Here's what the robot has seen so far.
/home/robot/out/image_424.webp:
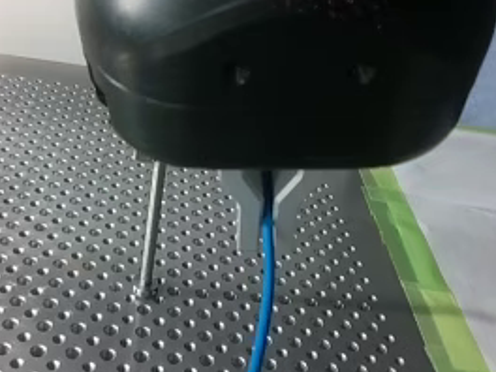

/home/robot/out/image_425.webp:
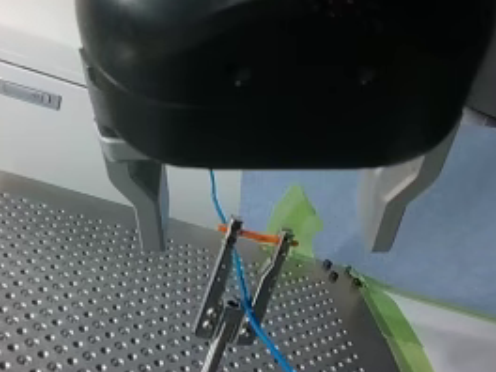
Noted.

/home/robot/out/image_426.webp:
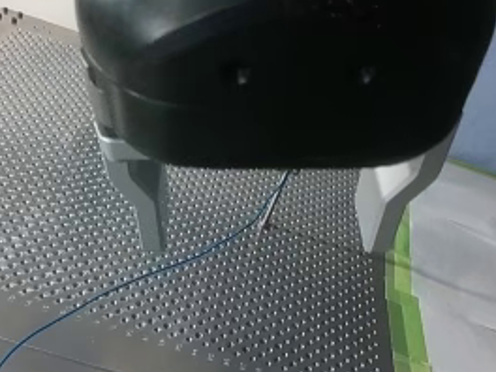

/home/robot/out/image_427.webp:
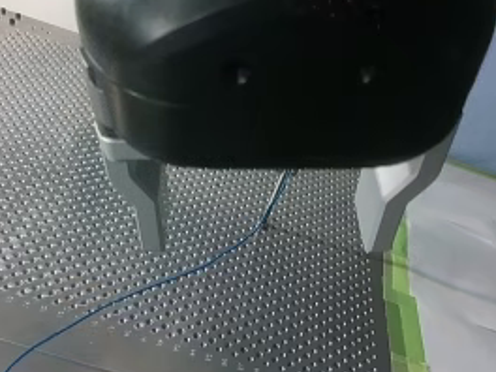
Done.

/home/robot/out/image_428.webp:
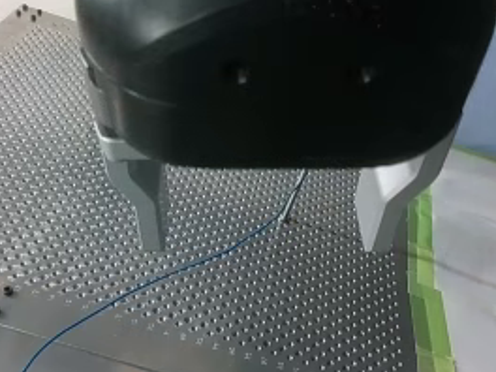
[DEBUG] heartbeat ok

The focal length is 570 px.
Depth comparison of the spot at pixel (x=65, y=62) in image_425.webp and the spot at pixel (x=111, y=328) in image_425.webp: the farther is the spot at pixel (x=65, y=62) in image_425.webp.
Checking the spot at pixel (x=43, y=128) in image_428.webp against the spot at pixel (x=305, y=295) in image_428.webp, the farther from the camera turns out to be the spot at pixel (x=43, y=128) in image_428.webp.
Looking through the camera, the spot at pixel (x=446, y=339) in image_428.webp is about 778 millimeters away.
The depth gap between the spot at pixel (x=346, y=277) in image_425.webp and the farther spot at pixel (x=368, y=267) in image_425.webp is 165 millimeters.
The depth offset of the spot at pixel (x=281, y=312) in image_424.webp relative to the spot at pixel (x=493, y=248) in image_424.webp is -146 millimeters.
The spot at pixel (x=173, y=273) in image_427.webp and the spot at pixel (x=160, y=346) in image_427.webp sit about 119 millimeters from each other.
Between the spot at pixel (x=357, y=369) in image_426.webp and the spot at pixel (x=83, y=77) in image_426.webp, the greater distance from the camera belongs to the spot at pixel (x=83, y=77) in image_426.webp.
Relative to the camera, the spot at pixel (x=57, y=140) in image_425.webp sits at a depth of 1043 millimeters.
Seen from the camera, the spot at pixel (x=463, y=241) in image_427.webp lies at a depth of 1025 millimeters.
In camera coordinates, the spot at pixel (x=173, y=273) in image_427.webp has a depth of 751 millimeters.
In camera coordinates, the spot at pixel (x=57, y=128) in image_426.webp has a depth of 906 millimeters.
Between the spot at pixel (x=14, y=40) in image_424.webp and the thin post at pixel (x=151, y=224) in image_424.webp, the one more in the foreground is the thin post at pixel (x=151, y=224) in image_424.webp.
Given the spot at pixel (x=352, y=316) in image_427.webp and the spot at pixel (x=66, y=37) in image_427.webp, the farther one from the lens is the spot at pixel (x=66, y=37) in image_427.webp.
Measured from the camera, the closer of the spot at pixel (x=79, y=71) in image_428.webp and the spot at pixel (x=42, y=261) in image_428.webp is the spot at pixel (x=42, y=261) in image_428.webp.
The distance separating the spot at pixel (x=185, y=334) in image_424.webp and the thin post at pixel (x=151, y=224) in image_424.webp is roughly 75 millimeters.
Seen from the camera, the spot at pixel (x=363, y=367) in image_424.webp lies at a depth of 372 millimeters.
